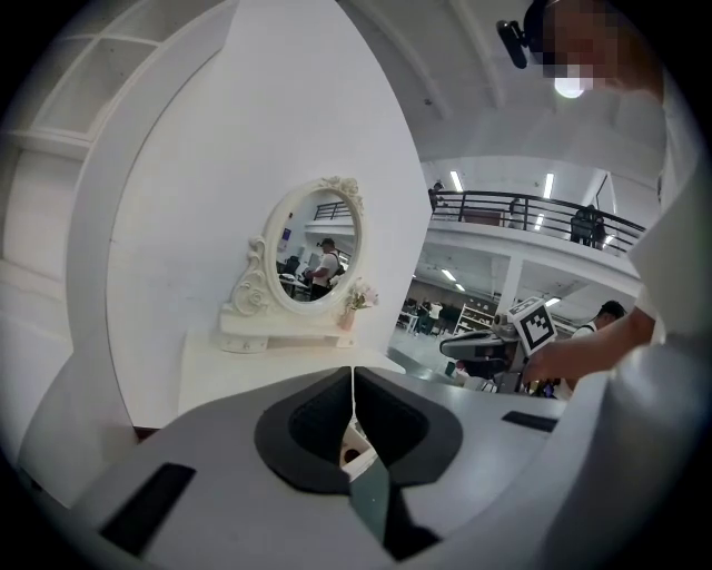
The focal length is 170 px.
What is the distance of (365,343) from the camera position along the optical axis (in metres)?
1.243

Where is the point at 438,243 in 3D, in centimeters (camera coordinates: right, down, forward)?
(188.5, -92.8, 342.3)

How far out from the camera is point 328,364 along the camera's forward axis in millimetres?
691

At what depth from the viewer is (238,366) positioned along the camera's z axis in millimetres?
454

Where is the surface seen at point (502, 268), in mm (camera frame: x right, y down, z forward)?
(4017, -444, 3665)

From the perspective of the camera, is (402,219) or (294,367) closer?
(294,367)

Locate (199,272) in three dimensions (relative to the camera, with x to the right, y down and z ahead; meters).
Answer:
(-0.552, -0.047, 0.482)

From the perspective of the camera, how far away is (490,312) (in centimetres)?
552.0

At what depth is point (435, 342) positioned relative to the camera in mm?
6351

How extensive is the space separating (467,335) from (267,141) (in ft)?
2.893

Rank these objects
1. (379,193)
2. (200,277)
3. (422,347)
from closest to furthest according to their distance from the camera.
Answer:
(200,277)
(379,193)
(422,347)

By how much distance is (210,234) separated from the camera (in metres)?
0.478

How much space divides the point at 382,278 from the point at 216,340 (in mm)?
1010

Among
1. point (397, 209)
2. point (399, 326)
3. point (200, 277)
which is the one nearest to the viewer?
point (200, 277)

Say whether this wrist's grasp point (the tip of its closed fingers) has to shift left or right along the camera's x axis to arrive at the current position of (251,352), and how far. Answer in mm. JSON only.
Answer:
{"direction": "left", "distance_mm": 379}

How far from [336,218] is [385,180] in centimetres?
46.0

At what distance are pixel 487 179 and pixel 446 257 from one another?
8.987 feet

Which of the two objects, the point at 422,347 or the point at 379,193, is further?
the point at 422,347

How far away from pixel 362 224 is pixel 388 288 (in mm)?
583

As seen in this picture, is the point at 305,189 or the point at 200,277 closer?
the point at 200,277

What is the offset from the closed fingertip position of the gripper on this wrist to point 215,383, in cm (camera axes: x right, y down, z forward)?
(-38.8, 21.8, 23.8)

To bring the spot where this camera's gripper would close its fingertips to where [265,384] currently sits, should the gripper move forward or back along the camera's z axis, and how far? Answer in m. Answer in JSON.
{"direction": "forward", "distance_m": 0.328}

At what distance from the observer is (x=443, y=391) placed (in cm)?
6.8

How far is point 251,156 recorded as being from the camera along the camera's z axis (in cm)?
48.0

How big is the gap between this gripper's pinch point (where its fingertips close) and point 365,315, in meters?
1.052

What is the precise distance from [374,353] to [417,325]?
677.3 cm

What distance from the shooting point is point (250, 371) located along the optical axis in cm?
46.3
